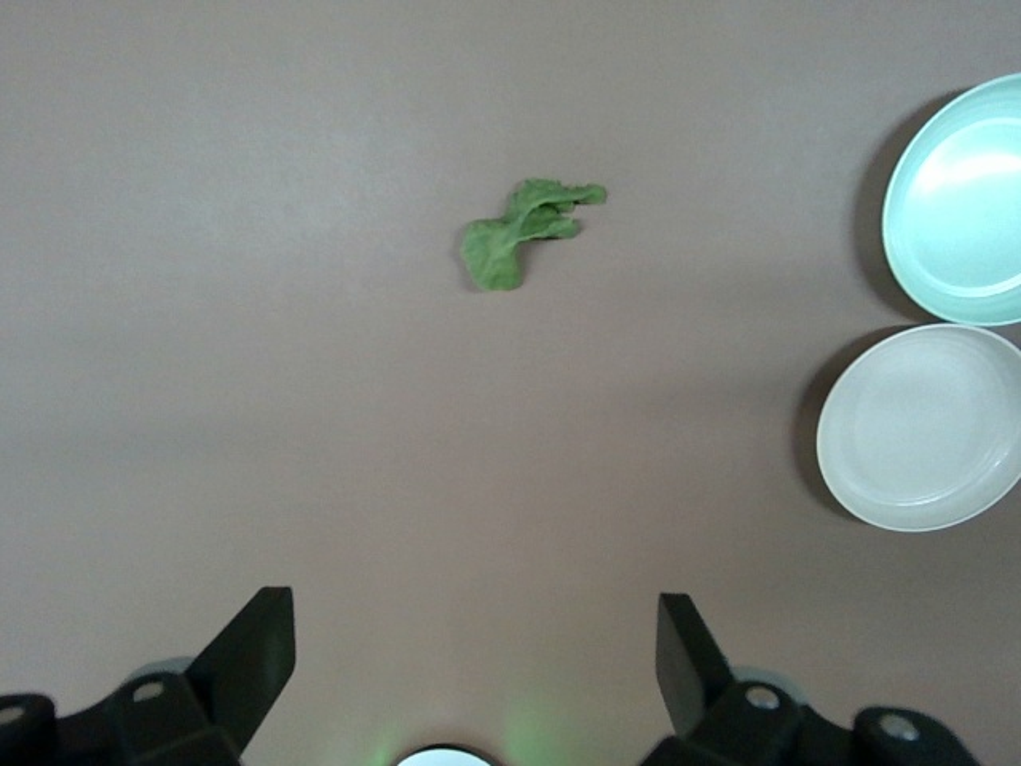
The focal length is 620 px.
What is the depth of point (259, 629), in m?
0.13
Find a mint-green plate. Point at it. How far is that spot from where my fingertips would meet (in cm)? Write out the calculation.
Where the fingertips would meet: pixel (476, 623), depth ≈ 16.4 cm
Mint-green plate: pixel (951, 211), depth ≈ 52.0 cm
Forward = object depth - fingertip depth = 52.0 - 16.4 = 35.6 cm
Right of the fingertips ≈ 38.1 cm
Down from the fingertips ≈ -21.4 cm
Distance = √(forward² + right² + down²) = √(35.6² + 38.1² + (-21.4)²) = 56.4 cm
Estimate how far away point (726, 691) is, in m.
0.11
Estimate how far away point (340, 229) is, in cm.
54.9
